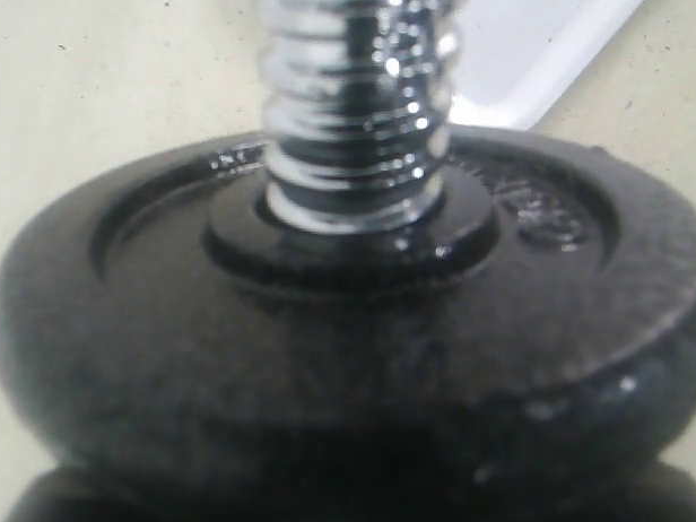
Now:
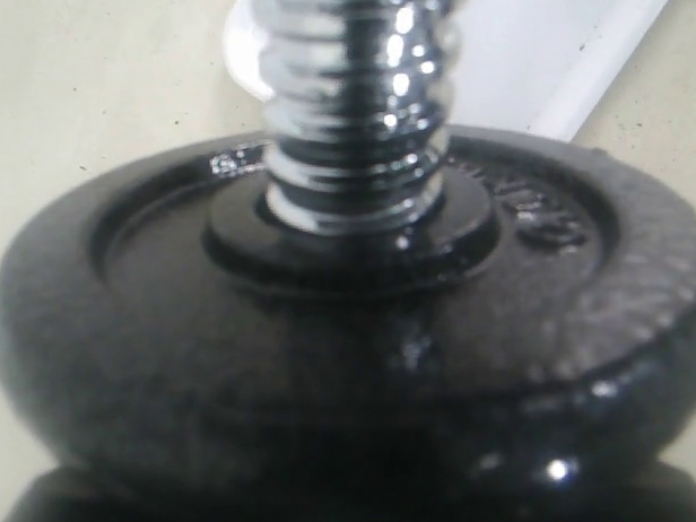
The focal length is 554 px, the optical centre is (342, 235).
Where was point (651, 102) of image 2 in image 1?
[683, 23]
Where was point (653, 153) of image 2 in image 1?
[677, 79]
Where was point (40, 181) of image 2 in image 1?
[17, 58]
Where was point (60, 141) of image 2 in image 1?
[39, 16]
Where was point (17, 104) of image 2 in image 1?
out of view
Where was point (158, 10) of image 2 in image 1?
out of view
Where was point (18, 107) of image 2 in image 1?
out of view
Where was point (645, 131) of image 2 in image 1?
[672, 55]
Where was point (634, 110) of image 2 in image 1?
[664, 30]
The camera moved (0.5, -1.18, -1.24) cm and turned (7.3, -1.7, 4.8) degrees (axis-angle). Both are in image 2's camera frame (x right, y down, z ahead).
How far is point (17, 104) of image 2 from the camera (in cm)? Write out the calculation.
In image 1: out of view, so can't triangulate
Depth by eye ≈ 41.2 cm
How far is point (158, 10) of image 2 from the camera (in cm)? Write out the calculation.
In image 1: out of view, so can't triangulate
Depth by eye ≈ 37.5 cm
